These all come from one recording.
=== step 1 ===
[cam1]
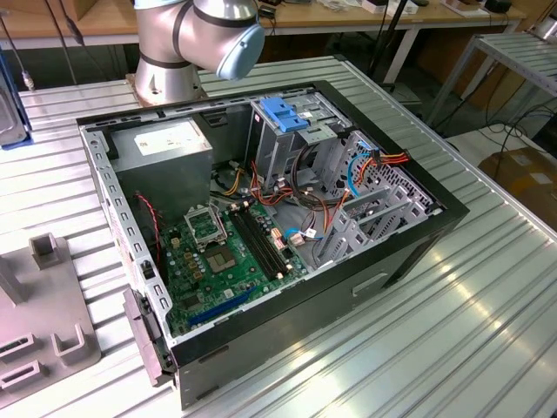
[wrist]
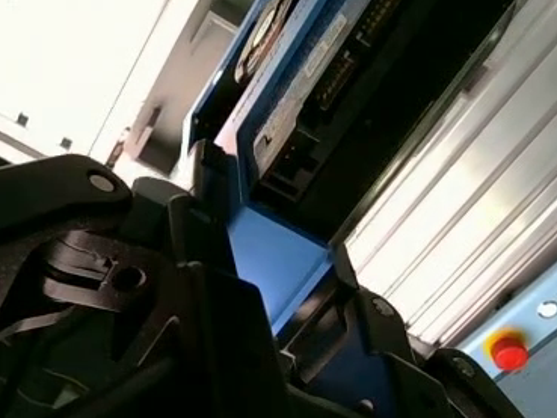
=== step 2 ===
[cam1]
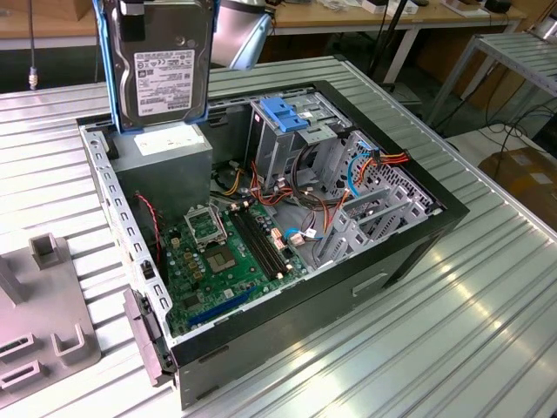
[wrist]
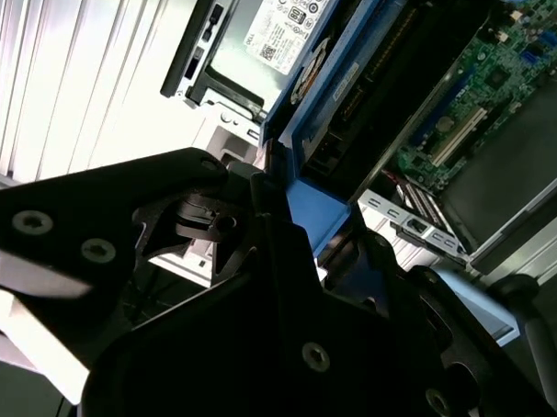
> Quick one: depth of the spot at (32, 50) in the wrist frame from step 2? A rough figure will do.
About 45 centimetres.
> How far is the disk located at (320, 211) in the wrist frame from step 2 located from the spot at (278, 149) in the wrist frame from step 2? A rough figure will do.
About 4 centimetres.
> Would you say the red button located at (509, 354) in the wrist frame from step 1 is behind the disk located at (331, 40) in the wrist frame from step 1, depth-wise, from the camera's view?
Yes.
